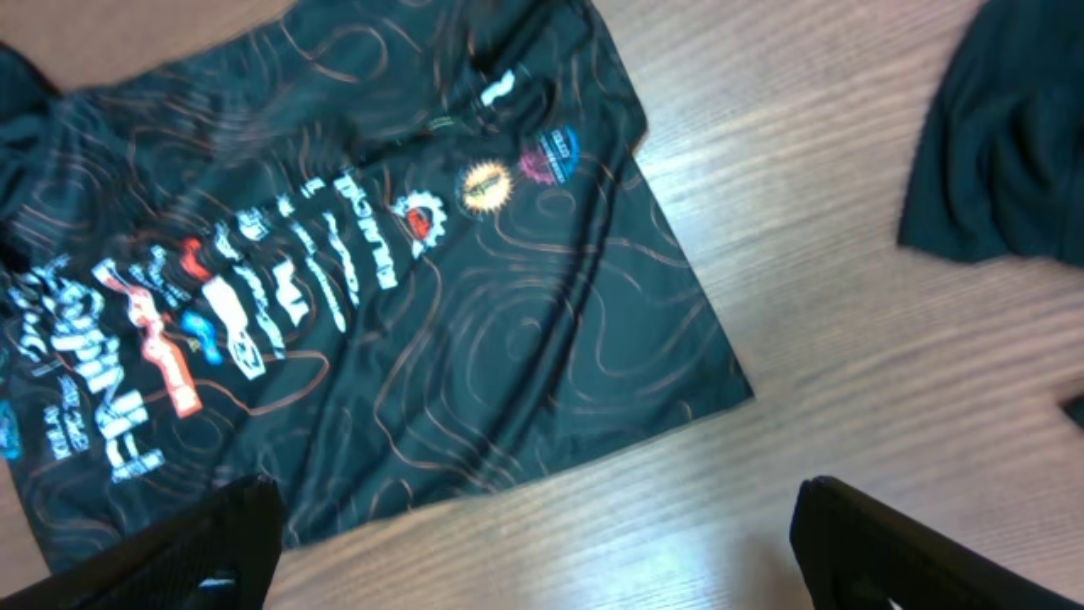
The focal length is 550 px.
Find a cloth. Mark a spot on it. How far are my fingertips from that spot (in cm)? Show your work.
Where the fingertips would meet: pixel (535, 504), depth ≈ 9.5 cm
Cloth: pixel (356, 299), depth ≈ 40.8 cm
Forward = object depth - fingertip depth = 40.8 - 9.5 = 31.3 cm
Right of the fingertips ≈ -13.4 cm
Down from the fingertips ≈ -3.8 cm
Total distance = √(forward² + right² + down²) = √(31.3² + (-13.4)² + (-3.8)²) = 34.3 cm
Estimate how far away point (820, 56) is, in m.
0.334
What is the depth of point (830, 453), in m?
0.341
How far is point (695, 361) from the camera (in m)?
0.358
